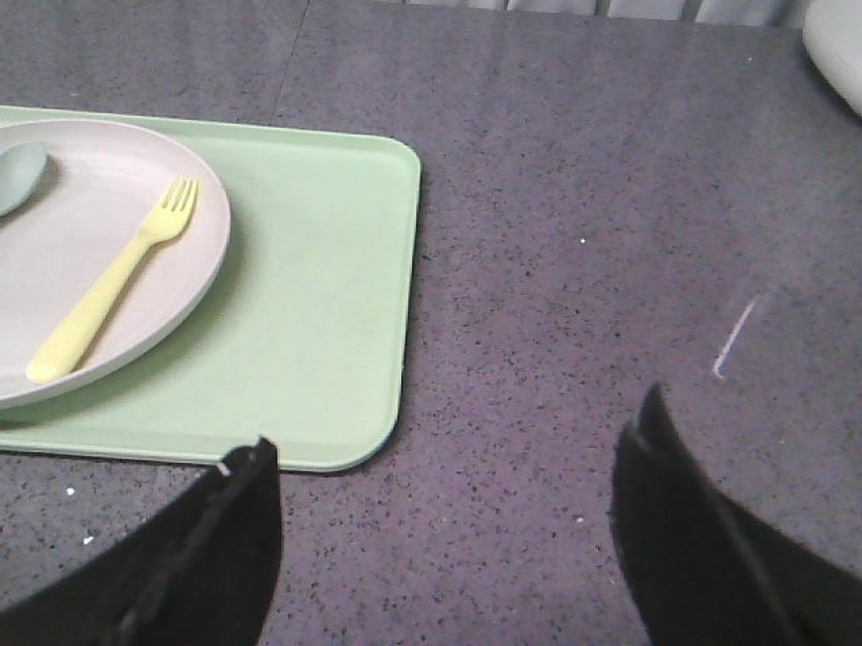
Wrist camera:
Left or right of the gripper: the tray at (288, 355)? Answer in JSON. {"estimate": "left"}
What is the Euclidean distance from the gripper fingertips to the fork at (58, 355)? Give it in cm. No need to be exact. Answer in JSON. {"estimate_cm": 29}
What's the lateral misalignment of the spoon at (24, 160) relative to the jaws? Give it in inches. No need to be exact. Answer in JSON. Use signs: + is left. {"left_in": 10}
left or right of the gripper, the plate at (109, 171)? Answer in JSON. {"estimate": "left"}
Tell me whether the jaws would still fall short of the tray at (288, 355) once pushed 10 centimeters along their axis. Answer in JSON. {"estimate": true}
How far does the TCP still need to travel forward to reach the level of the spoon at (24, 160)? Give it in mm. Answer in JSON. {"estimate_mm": 326}
